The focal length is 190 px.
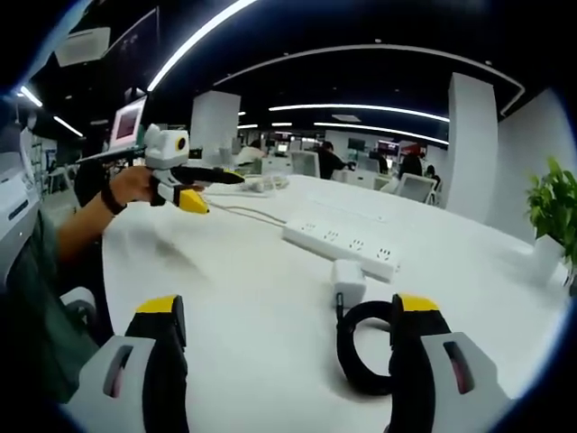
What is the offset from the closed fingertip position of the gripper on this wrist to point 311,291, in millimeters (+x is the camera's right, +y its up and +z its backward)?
(18, -39, -97)

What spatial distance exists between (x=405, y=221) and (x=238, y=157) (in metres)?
3.101

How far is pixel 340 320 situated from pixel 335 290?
3.5 cm

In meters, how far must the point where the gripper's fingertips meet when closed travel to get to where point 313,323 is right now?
0.076

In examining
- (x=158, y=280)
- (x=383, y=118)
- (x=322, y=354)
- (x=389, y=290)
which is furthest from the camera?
(x=383, y=118)

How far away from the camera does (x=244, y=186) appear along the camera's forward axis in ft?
2.263

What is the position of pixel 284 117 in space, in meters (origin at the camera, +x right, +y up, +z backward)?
(-0.112, 2.977, -5.204)

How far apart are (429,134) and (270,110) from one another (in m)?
4.864

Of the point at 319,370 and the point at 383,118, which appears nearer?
the point at 319,370

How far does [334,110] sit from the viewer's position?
15.587 ft

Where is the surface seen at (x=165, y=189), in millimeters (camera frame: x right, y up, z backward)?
(-186, 40, -245)

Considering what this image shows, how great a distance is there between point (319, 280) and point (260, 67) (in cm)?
400.7

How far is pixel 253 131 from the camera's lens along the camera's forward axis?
5.503 m

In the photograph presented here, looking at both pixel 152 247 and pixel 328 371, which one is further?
pixel 152 247

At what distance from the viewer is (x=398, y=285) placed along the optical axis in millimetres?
235

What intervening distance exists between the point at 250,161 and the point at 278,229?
300.0 centimetres

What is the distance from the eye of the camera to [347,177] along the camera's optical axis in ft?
8.114

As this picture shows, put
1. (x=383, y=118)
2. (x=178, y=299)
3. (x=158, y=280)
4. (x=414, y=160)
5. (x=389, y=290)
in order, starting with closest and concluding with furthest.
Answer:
(x=178, y=299) < (x=158, y=280) < (x=389, y=290) < (x=414, y=160) < (x=383, y=118)

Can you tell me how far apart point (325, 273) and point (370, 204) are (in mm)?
521

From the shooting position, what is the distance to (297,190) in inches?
30.67

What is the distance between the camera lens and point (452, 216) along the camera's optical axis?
0.663 metres

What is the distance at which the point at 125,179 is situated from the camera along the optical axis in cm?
24.6

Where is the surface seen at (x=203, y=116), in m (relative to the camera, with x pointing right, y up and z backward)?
(-2.177, 2.559, -4.063)

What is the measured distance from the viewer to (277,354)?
13.7 cm

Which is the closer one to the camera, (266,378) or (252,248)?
(266,378)

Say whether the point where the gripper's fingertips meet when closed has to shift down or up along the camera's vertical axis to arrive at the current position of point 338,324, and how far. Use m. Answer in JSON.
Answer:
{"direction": "down", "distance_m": 0.041}

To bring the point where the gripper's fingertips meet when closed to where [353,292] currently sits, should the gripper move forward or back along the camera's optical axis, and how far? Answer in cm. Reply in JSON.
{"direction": "forward", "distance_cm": 4.8}
